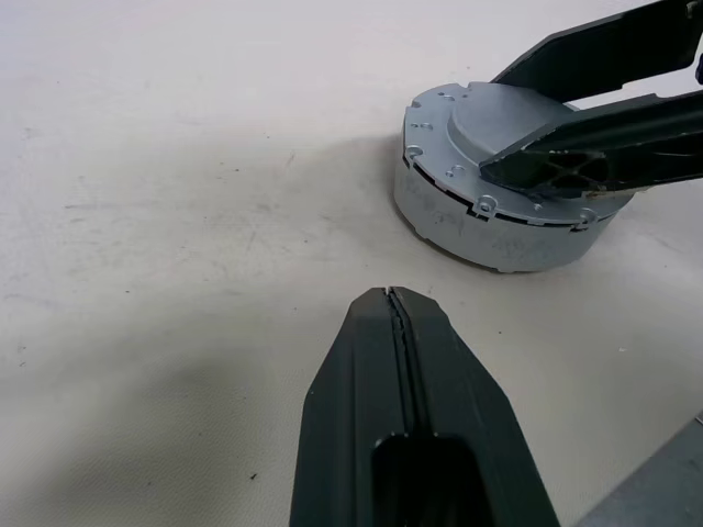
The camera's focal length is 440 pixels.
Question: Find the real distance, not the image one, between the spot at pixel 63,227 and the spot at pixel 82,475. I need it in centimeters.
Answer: 8.7

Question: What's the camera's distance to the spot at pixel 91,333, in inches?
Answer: 4.9

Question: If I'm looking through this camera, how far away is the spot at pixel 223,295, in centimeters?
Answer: 14.0

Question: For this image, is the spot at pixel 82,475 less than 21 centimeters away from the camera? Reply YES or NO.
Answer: YES

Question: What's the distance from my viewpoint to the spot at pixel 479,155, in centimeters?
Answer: 15.3

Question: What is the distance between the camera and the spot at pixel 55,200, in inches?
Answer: 6.2

